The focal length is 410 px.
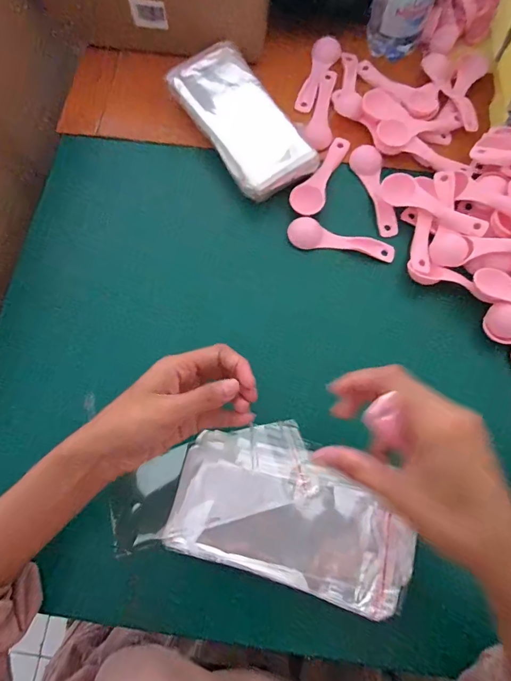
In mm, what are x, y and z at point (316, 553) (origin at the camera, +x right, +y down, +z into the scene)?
(49, 173, 329)

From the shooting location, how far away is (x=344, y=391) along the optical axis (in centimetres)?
25.6

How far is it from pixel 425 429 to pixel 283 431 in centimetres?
16.7

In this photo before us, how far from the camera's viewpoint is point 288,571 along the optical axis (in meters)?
0.327

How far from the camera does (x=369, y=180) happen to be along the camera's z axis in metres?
0.457

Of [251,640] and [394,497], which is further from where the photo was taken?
[251,640]

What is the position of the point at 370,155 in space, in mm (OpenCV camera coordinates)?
(130, -210, 458)

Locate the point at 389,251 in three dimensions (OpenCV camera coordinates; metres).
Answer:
(0.142, -0.094, 0.428)

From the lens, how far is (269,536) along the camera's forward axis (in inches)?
13.26

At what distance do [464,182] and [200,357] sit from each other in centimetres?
34.5

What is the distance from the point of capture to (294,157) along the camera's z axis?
41.9 cm

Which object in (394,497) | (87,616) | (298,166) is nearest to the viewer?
(394,497)

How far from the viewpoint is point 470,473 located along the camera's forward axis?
217 millimetres

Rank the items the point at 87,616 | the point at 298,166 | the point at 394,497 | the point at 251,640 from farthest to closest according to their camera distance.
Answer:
the point at 298,166 > the point at 251,640 > the point at 87,616 > the point at 394,497

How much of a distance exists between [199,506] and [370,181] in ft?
1.255

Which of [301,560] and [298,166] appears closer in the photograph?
[301,560]

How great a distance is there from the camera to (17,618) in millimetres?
307

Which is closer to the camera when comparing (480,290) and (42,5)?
(480,290)

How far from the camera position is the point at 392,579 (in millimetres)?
313

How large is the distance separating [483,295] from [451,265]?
4.4 centimetres

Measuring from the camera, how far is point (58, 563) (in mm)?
335

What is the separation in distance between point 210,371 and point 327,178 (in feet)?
0.889

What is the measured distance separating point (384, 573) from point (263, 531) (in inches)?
3.90
